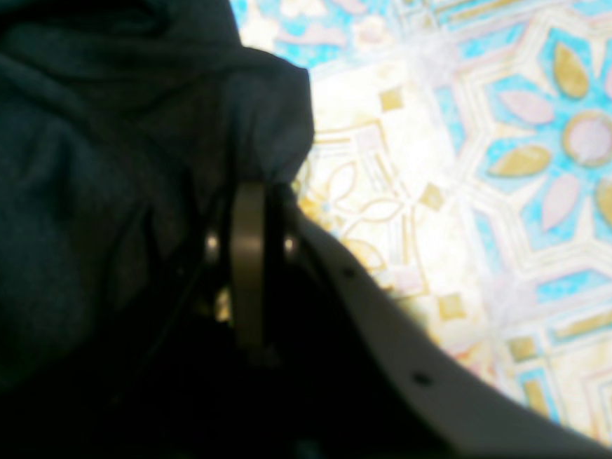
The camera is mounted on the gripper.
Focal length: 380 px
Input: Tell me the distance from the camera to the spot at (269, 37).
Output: 5.0 in
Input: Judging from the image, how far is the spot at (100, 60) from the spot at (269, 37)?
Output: 2.1 in
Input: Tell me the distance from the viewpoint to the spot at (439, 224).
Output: 4.9 in
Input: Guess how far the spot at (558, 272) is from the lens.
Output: 4.9 in
